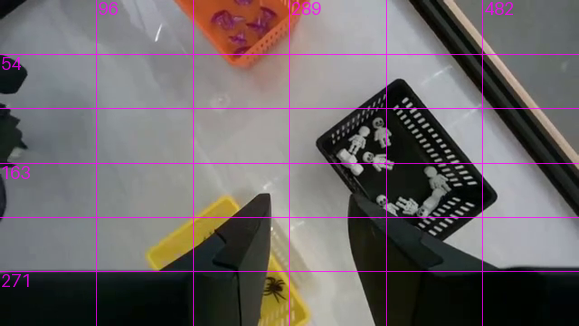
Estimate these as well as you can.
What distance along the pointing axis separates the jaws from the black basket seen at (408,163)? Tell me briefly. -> The black basket seen at (408,163) is 23 cm ahead.
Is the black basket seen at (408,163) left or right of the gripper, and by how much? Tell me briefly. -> I'd say 13 cm to the right.
